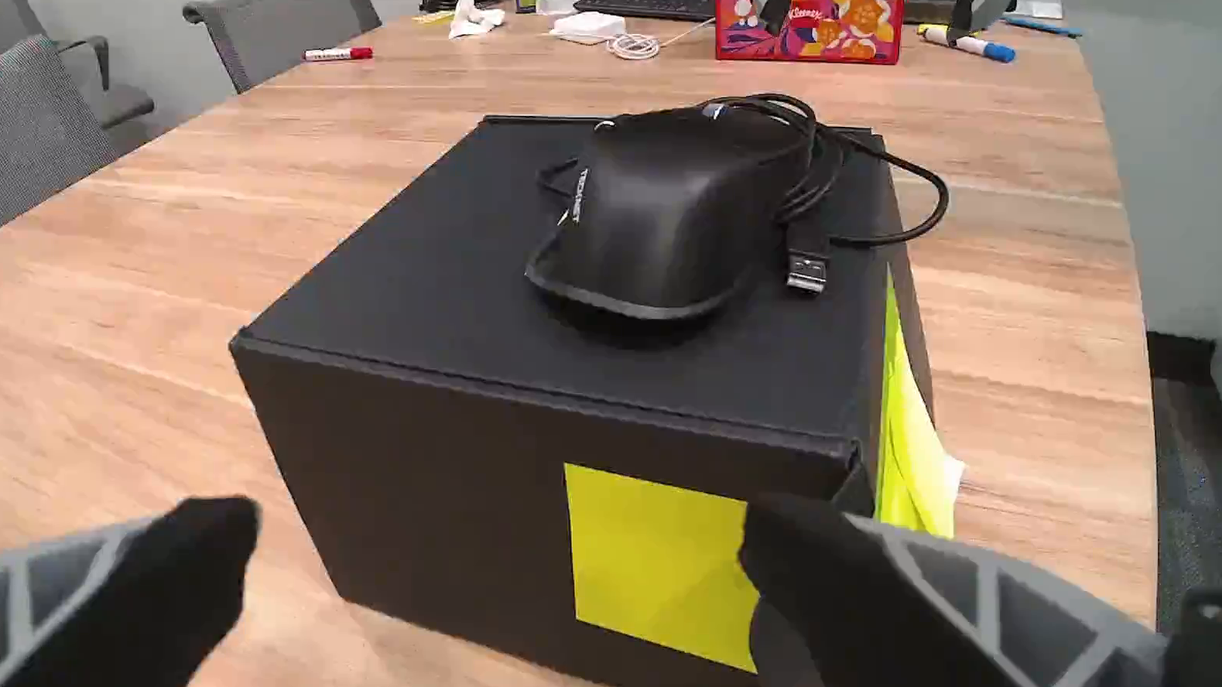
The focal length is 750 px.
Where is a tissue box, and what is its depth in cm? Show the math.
Position in the image: (837, 22)
Endpoints: (714, 5), (901, 11)
Size in pixels = √((901 - 714)² + (11 - 5)²) = 187 px
Actual size ≈ 22.3 cm
Distance = focal length · actual size / size in pixels = 750 · 22.3 / 187 = 89.4 cm
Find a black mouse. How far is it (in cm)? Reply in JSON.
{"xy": [679, 193], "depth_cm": 23.1}
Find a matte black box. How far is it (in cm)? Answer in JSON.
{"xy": [424, 394], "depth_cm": 23.5}
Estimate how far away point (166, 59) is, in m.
2.22
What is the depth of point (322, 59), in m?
1.26
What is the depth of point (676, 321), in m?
0.24
